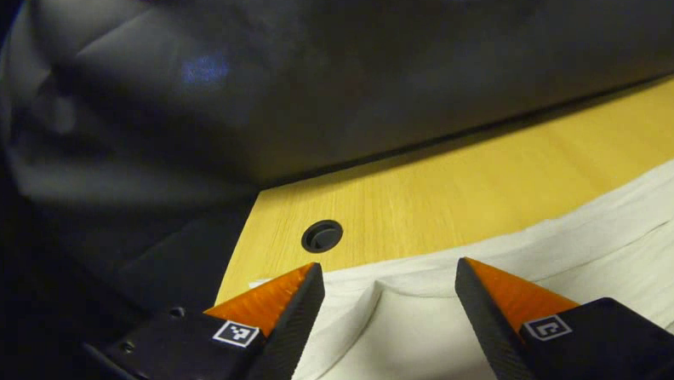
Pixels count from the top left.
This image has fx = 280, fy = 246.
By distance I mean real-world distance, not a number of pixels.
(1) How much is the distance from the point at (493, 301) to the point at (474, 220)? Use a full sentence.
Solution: The Euclidean distance from the point at (493, 301) to the point at (474, 220) measures 15.7 centimetres.
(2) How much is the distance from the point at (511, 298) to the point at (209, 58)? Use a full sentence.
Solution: The Euclidean distance from the point at (511, 298) to the point at (209, 58) measures 32.6 centimetres.
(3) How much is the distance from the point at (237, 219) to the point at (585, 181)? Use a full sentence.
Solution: The Euclidean distance from the point at (237, 219) to the point at (585, 181) measures 47.8 centimetres.
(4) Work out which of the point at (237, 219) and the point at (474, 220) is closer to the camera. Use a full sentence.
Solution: When the point at (237, 219) and the point at (474, 220) are compared by distance to the camera, the closer is the point at (474, 220).
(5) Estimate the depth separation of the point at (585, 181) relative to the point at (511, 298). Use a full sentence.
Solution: The point at (585, 181) is more remote from the camera than the point at (511, 298) by 10.1 centimetres.
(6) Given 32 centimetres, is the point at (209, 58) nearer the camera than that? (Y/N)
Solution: Y
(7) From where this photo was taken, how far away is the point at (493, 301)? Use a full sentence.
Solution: Relative to the camera, the point at (493, 301) sits at a depth of 9.5 centimetres.
